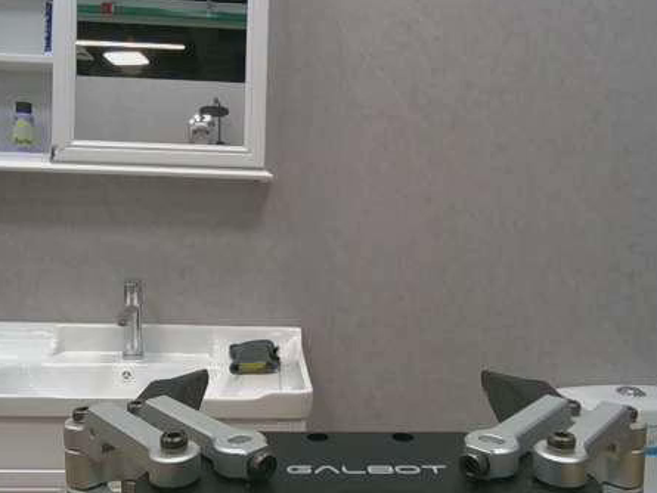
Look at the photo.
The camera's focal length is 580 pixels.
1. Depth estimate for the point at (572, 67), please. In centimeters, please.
147.6
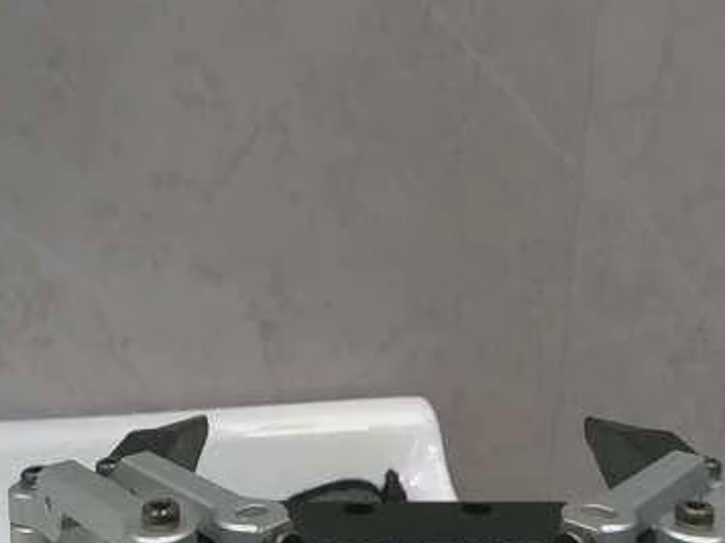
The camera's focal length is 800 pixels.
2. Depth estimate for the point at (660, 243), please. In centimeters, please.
43.1
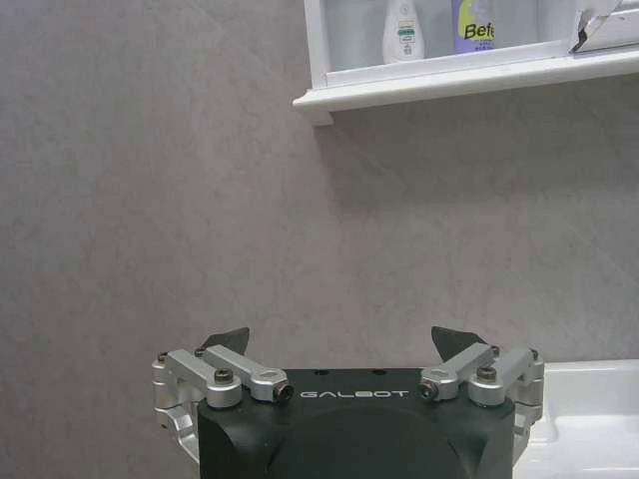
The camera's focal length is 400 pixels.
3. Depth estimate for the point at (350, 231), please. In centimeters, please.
56.0
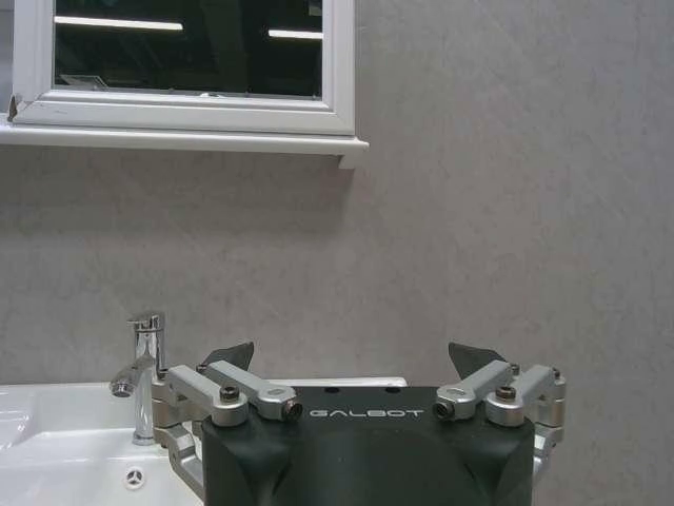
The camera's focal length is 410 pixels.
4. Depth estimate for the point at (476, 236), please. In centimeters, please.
73.0
